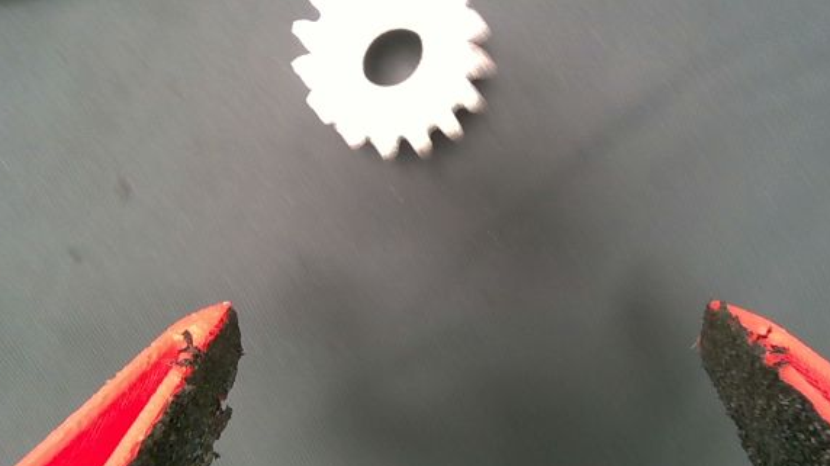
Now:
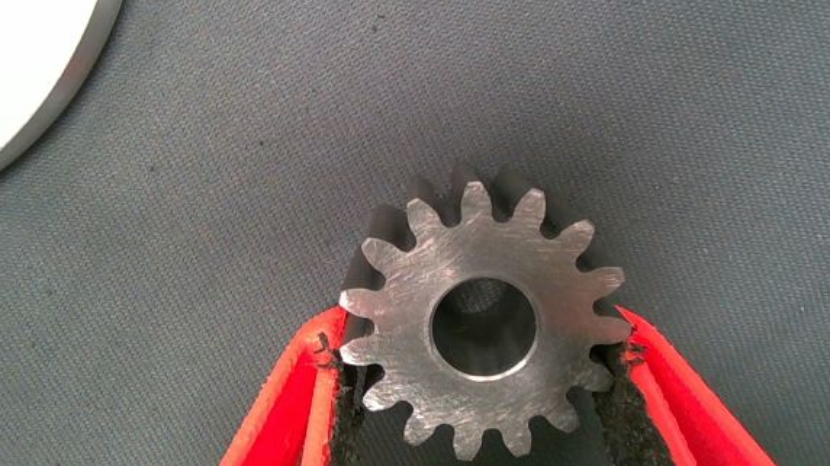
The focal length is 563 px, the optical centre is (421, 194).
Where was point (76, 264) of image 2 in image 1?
[156, 31]
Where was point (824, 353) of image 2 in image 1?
[697, 130]
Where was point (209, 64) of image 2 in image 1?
out of view
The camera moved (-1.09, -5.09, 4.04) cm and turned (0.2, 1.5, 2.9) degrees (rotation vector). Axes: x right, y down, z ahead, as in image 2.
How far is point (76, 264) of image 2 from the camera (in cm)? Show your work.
Same point in image 1: (156, 31)
Lens distortion: small
Without the rotation = (156, 31) rotated by (-0.2, -1.5, -2.9) degrees = (130, 45)
Disparity in y = 45 - 264 = -219 px
Pixels from centre = 45 - 194 = -149 px
Depth = (focal length · move down - pixels from centre · move ahead) / disparity = (563 · (-5.09) - (-149) · 4.04) / (-219) = (-2865.67 - (-601.96)) / (-219) = -2263.71 / (-219) = 10.3 cm
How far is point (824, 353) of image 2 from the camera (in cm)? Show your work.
Same point in image 1: (697, 130)
Lens distortion: small
Without the rotation = (697, 130) rotated by (-0.2, -1.5, -2.9) degrees = (675, 119)
Disparity in y = 119 - 353 = -234 px
Pixels from centre = 119 - 194 = -75 px
Depth = (focal length · move down - pixels from centre · move ahead) / disparity = (563 · (-5.09) - (-75) · 4.04) / (-234) = (-2865.67 - (-303)) / (-234) = -2562.67 / (-234) = 11.0 cm
